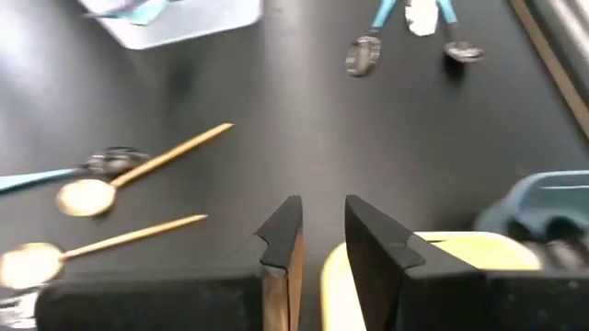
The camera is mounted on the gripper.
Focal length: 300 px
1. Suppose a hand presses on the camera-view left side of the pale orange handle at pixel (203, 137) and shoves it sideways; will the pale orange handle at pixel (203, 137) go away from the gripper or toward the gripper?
Toward the gripper
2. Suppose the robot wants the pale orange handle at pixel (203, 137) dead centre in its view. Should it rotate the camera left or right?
Left
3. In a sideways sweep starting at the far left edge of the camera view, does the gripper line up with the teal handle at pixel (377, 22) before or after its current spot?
After
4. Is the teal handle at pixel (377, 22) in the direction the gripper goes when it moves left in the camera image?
No
